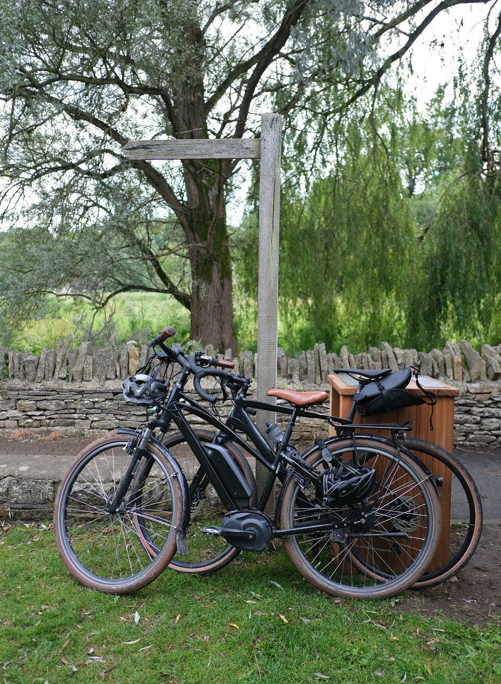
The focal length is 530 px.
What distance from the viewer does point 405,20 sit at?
6.91m

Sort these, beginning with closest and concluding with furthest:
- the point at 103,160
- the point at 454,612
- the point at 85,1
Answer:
the point at 454,612
the point at 85,1
the point at 103,160

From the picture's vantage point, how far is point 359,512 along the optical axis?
2.85 metres

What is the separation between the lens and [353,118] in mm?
7488

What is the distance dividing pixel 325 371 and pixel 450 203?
3.12 meters

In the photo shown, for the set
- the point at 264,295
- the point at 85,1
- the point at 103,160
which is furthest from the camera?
the point at 103,160

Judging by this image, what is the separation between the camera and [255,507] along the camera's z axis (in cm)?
299

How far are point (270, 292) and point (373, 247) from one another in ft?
14.7

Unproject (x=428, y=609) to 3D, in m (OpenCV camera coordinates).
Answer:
(0.92, 1.38, 2.76)

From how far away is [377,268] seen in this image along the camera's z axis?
297 inches

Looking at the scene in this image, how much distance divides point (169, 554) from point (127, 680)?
0.64 m

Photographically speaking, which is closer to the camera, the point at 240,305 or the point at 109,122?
the point at 109,122

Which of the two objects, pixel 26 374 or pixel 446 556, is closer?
pixel 446 556

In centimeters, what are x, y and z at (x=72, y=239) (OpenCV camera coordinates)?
(-251, -144, 752)

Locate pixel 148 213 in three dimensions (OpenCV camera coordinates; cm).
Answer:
(-148, -187, 779)

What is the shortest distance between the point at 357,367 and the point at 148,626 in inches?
156

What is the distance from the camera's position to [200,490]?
3.23 metres

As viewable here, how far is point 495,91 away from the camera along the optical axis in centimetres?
703

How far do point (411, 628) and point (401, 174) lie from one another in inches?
253

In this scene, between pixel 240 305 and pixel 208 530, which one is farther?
pixel 240 305

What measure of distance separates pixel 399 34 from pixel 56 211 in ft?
16.6

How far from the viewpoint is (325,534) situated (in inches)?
123

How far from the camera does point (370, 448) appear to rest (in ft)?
9.39
